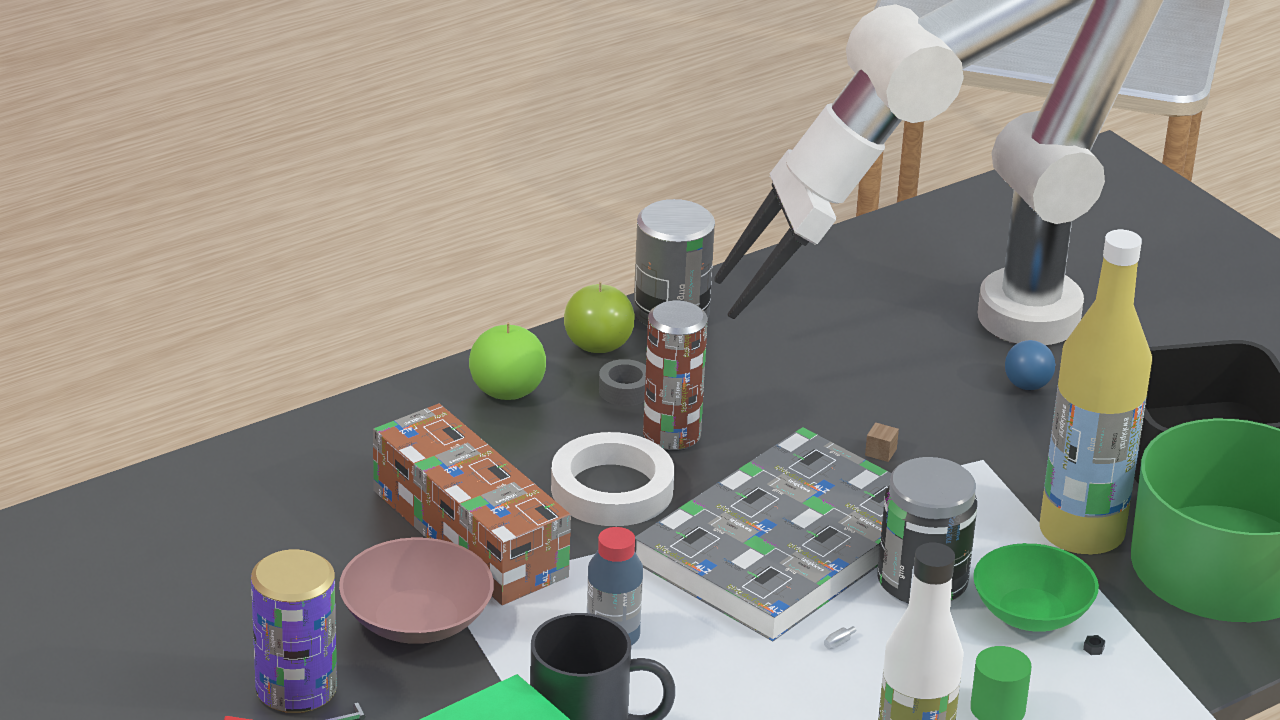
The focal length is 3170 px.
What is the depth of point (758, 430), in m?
2.918
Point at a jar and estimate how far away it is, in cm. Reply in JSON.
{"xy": [926, 516], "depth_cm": 265.3}
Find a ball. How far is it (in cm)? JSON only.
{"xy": [1030, 365], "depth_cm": 295.8}
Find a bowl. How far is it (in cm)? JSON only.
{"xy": [416, 589], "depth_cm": 269.7}
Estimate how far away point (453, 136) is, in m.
4.681
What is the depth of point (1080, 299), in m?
3.061
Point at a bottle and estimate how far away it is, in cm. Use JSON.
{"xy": [924, 646], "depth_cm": 241.0}
